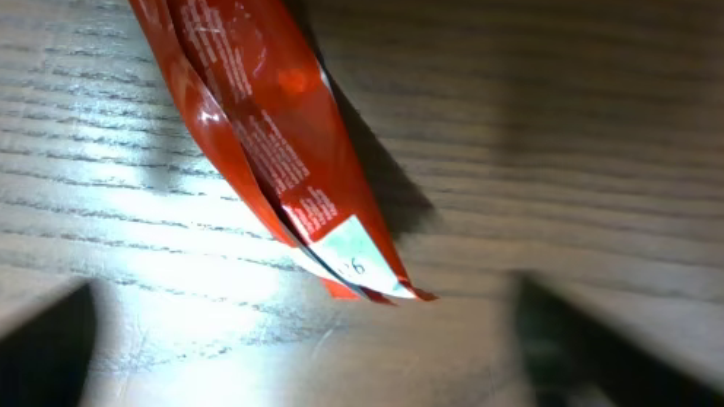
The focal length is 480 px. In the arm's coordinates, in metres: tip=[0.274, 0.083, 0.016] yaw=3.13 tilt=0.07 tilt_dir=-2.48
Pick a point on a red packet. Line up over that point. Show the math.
Red packet: pixel (235, 57)
Where the gripper would land: (293, 263)
Offset right in the picture ~ -0.011 m
Offset up in the picture ~ 0.049 m
Picture right, in the arm's axes = (cos(yaw), sin(yaw)) = (cos(3.13), sin(3.13)) = (-1.000, 0.012)
Picture up, in the arm's axes = (-sin(yaw), cos(yaw)) = (-0.012, -1.000)
Move = offset right * picture right + offset up * picture up = -0.011 * (-1.000, 0.012) + 0.049 * (-0.012, -1.000) = (0.010, -0.049) m
Goal = tip + move = (0.274, 0.083) + (0.010, -0.049) = (0.284, 0.034) m
Distance to move = sqrt(0.010**2 + (-0.049)**2) = 0.050 m
Lined up to begin with (within 0.02 m)? 0.050 >= 0.02, so no
